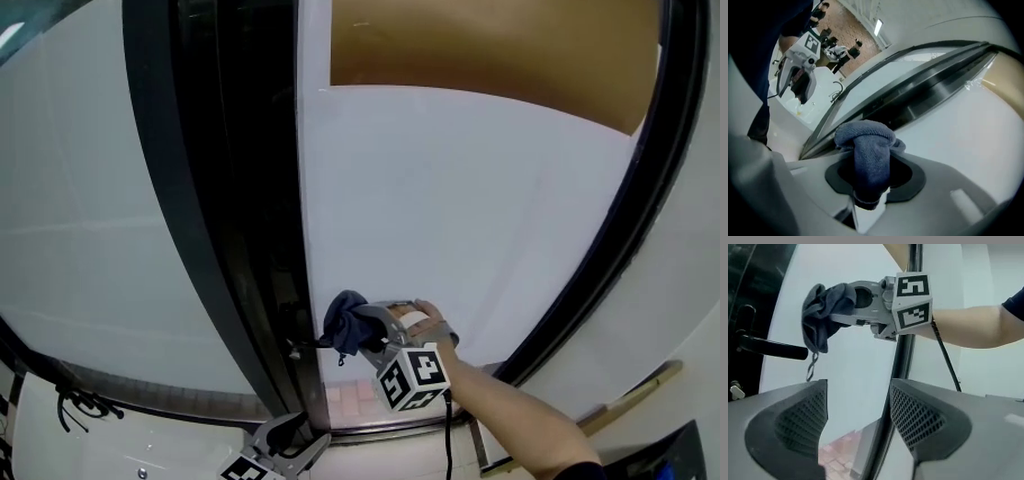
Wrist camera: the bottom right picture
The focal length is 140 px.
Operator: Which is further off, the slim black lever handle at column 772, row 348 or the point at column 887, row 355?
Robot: the point at column 887, row 355
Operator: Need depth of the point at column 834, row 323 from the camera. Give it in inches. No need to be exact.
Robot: around 9 inches
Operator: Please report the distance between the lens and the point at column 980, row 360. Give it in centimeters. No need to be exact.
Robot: around 119 centimeters
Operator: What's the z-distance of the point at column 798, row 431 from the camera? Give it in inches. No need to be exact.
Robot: around 4 inches
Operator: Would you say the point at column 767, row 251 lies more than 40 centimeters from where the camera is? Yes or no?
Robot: no
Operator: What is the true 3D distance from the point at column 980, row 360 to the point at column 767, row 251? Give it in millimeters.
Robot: around 1574 millimeters
